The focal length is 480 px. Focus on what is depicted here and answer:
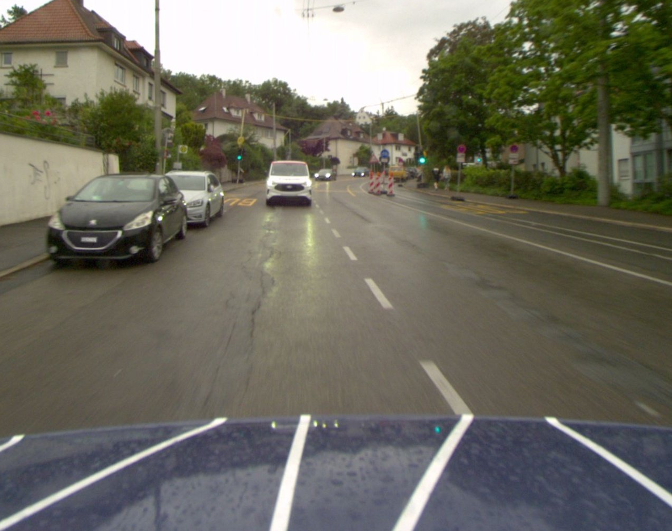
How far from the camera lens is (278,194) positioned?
64.6 feet

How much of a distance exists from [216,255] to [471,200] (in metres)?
17.3

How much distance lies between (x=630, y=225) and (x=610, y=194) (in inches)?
185

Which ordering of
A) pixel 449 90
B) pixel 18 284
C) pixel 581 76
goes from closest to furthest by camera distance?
pixel 18 284 < pixel 581 76 < pixel 449 90

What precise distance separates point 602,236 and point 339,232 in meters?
6.24

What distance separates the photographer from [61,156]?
1319cm

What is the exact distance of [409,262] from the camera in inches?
344

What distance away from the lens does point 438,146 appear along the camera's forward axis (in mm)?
41413

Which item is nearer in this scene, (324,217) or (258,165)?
(324,217)

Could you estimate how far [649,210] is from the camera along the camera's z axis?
15545 mm

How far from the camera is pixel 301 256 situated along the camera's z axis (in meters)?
9.33

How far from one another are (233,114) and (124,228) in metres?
64.0

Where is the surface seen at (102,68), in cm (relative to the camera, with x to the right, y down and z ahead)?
(-1449, -1202, 2716)

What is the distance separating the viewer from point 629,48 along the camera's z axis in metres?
13.8

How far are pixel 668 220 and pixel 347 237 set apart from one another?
9348 mm

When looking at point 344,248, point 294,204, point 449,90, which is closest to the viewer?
point 344,248

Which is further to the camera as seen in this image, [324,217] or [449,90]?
[449,90]

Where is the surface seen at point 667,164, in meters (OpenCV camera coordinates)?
(16.01, -4.99, 23.83)

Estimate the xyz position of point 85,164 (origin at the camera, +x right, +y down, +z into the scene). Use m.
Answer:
(-8.20, -3.27, 14.79)

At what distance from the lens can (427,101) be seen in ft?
121

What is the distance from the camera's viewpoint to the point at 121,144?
2105cm

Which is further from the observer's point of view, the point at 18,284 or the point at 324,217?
the point at 324,217

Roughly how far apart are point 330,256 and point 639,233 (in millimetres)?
8173
